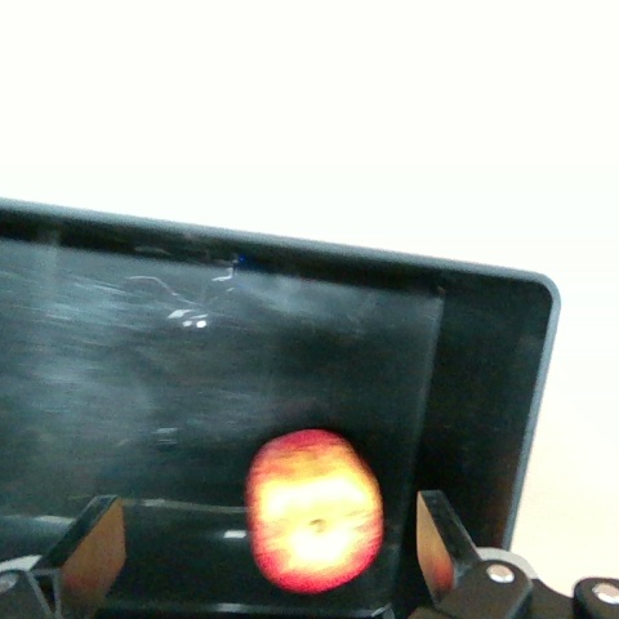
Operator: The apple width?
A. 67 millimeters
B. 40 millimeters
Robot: A
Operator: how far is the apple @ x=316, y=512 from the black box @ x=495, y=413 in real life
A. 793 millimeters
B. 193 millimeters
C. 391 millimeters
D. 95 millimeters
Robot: D
